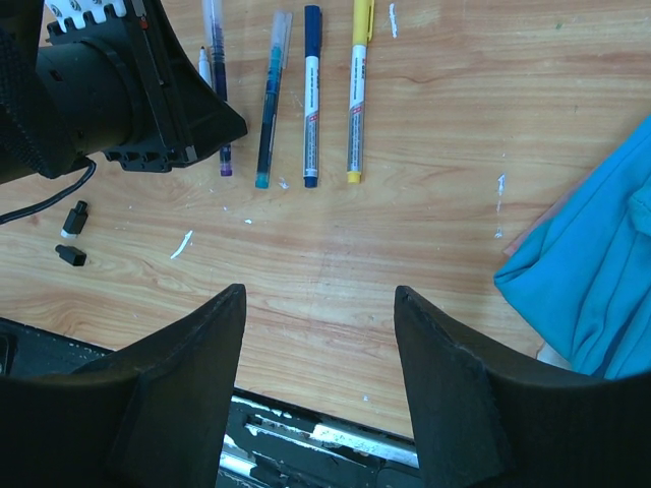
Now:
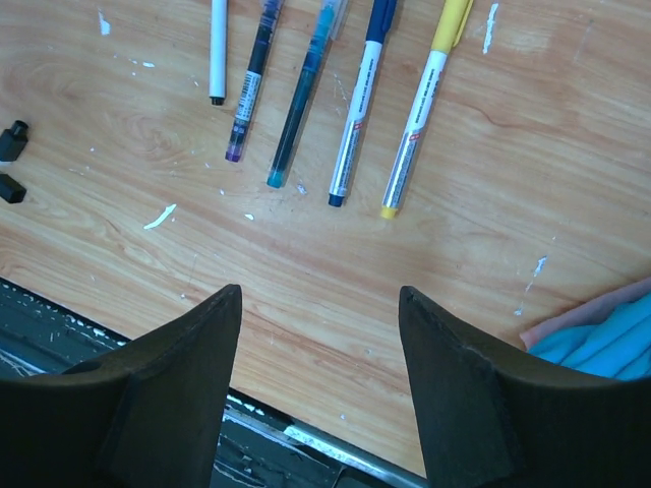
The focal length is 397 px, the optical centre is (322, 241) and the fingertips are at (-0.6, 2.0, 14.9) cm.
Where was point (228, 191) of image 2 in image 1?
[229, 206]
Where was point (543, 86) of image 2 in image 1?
[447, 43]
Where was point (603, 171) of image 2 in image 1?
[523, 86]
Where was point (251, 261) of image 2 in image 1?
[255, 260]
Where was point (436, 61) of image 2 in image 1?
[358, 52]
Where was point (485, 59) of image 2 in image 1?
[397, 41]
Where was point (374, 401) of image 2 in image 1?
[391, 370]
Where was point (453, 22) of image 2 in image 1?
[363, 24]
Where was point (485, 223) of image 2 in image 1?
[439, 162]
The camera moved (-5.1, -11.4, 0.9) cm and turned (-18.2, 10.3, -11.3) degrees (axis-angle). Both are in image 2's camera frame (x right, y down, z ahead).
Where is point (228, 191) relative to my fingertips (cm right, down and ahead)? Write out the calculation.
Same point in image 1: (229, 206)
Lens distortion: small
Corrected for the turn = (229, 206) rotated by (18.2, -10.3, 11.3) degrees = (160, 35)
Shift in y = 35 - 191 = -156 px
Pixels from centre = 35 - 241 = -206 px
Depth = (focal length * move down - pixels from centre * move ahead) / shift = (397 * (-11.4) - (-206) * 0.9) / (-156) = (-4525.8 - (-185.4)) / (-156) = -4340.4 / (-156) = 27.8 cm
Right of the camera = (x - centre x) * depth / focal length = (228 - 322) * 27.8 / 397 = -6.6 cm
Down from the camera = (y - centre y) * depth / focal length = (191 - 241) * 27.8 / 397 = -3.5 cm
From the fingertips = (right, down, depth) - fingertips = (-6.6, -3.5, 27.8) - (-0.6, 2.0, 14.9) = (-6.0, -5.5, 12.9) cm
If I closed now, would that point be between the fingertips? no
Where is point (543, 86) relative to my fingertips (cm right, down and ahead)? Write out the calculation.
Same point in image 1: (447, 43)
Lens distortion: small
Corrected for the turn = (447, 43) rotated by (18.2, -10.3, 11.3) degrees = (447, -103)
Shift in y = -103 - 86 = -189 px
Pixels from centre = -103 - 241 = -344 px
Depth = (focal length * move down - pixels from centre * move ahead) / shift = (397 * (-11.4) - (-344) * 0.9) / (-189) = (-4525.8 - (-309.6)) / (-189) = -4216.2 / (-189) = 22.3 cm
Right of the camera ~ 12.6 cm
Down from the camera ~ -8.8 cm
From the fingertips = (right, down, depth) - fingertips = (12.6, -8.8, 22.3) - (-0.6, 2.0, 14.9) = (13.2, -10.8, 7.4) cm
If I closed now, would that point be between the fingertips? no
